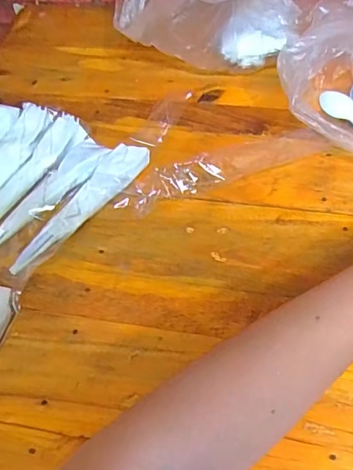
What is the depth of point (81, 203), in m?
0.39
